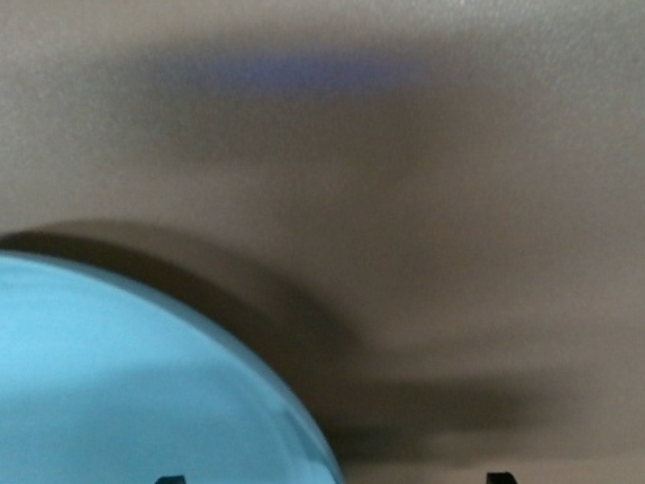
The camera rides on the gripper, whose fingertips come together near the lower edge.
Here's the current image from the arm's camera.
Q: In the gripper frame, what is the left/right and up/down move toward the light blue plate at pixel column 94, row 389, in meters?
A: To line the gripper up with the light blue plate at pixel column 94, row 389 in its own frame, it should move 0.084 m to the left and 0.027 m up.
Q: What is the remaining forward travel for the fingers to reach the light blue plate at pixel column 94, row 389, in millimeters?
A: The forward offset of the light blue plate at pixel column 94, row 389 from the gripper's fingertips along the approach axis is 12 mm.
